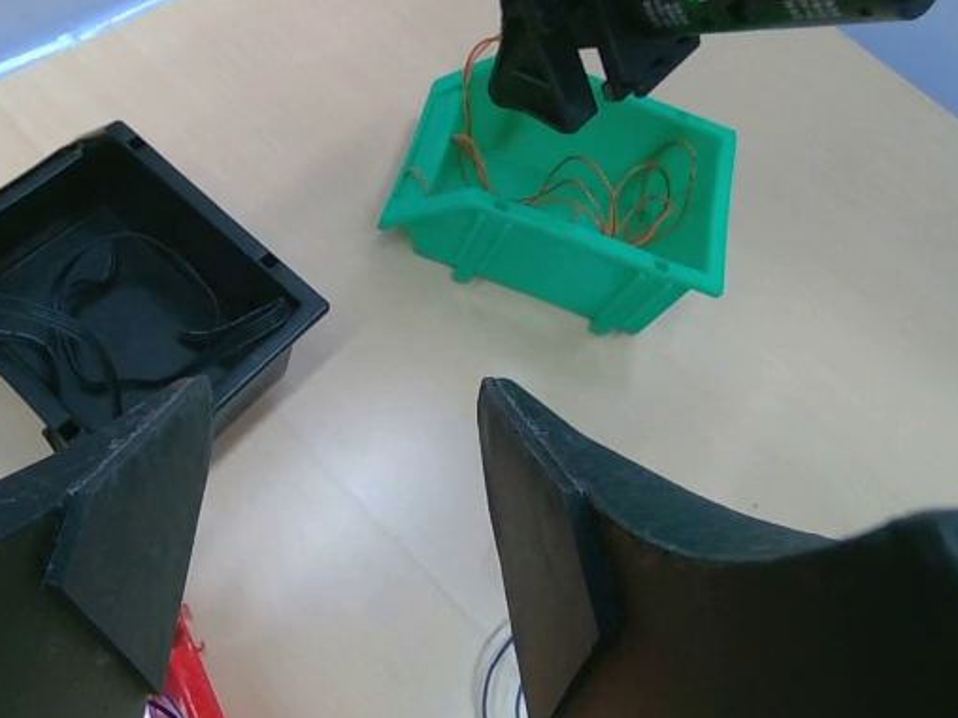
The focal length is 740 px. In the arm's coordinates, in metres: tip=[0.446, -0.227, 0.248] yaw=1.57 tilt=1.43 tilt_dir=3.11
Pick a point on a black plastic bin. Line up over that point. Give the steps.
Black plastic bin: at (97, 257)
Spot straight below the gripper: (281, 591)
Gap right in the image ≈ -0.110 m
Gap up in the image ≈ 0.168 m
Image right, in the arm's axes = (cos(yaw), sin(yaw)) = (cos(1.57), sin(1.57)) = (0.001, 1.000)
Image up, in the arm's axes = (-sin(yaw), cos(yaw)) = (-1.000, 0.001)
Move = gap right · image right + gap up · image up = -0.110 · (0.001, 1.000) + 0.168 · (-1.000, 0.001) = (-0.168, -0.110) m
Goal = tip + move = (0.446, -0.227) + (-0.168, -0.110) = (0.278, -0.337) m
Length of the move = √((-0.168)² + (-0.110)²) = 0.201 m
Lined up already (within 0.02 m)? 0.201 ≥ 0.02, so no
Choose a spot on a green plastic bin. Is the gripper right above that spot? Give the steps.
Green plastic bin: at (549, 253)
Spot straight below the gripper: (281, 591)
Gap right in the image ≈ 0.131 m
Gap up in the image ≈ 0.166 m
Image right, in the arm's axes = (cos(yaw), sin(yaw)) = (cos(1.57), sin(1.57)) = (0.001, 1.000)
Image up, in the arm's axes = (-sin(yaw), cos(yaw)) = (-1.000, 0.001)
Move = gap right · image right + gap up · image up = 0.131 · (0.001, 1.000) + 0.166 · (-1.000, 0.001) = (-0.166, 0.131) m
Goal = tip + move = (0.446, -0.227) + (-0.166, 0.131) = (0.280, -0.096) m
Length of the move = √((-0.166)² + 0.131²) = 0.211 m
Lined up (within 0.02 m)? 0.211 ≥ 0.02, so no
